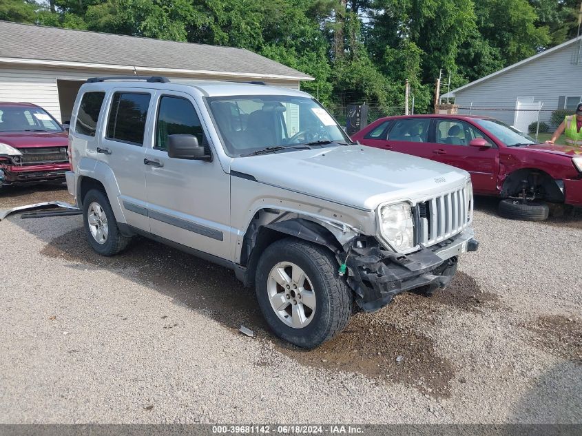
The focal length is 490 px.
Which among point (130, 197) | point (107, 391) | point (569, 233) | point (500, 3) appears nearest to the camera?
point (107, 391)

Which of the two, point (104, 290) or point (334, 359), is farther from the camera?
point (104, 290)

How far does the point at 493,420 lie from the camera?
10.1ft

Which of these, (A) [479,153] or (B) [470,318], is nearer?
(B) [470,318]

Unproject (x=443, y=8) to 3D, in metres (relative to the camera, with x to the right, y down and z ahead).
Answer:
(10.47, -14.40, 33.69)

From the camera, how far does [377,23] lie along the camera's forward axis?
114 ft

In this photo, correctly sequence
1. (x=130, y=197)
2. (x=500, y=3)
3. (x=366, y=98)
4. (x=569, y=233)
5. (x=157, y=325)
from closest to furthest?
(x=157, y=325)
(x=130, y=197)
(x=569, y=233)
(x=366, y=98)
(x=500, y=3)

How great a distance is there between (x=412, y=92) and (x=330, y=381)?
31.3 m

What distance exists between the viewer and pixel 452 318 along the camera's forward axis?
4453 millimetres

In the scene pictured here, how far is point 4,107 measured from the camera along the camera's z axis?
1037 cm

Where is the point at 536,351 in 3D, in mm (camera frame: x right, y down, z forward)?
(1945, 1060, 3887)

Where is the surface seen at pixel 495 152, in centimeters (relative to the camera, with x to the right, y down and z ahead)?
(340, -109, 814)

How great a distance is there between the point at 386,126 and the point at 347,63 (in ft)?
79.3

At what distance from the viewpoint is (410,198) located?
360 centimetres

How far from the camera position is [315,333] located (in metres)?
3.69

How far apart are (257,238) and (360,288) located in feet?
3.30

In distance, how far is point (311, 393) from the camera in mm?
3346

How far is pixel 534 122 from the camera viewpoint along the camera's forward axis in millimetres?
25797

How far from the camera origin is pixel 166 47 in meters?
20.4

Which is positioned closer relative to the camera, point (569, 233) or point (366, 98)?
point (569, 233)

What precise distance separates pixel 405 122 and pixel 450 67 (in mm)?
28826

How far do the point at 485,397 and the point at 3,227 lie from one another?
279 inches

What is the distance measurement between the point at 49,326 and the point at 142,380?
133cm
